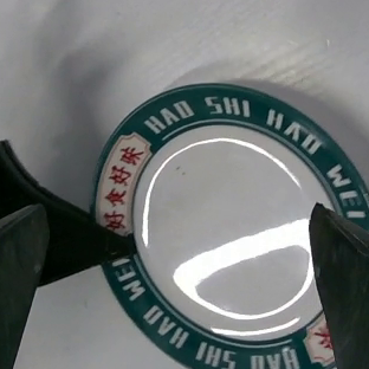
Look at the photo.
Input: Estimate depth: the plate seen at (x=237, y=235). No need to be exact.
Output: 31 cm
Input: I need the actual distance from point (x=132, y=97) to point (x=207, y=296), not the on-screen one. No need to be exact.
Output: 15 cm
Input: Tell me the distance from the viewpoint to point (x=132, y=97). No need to be exact.
Output: 33 cm
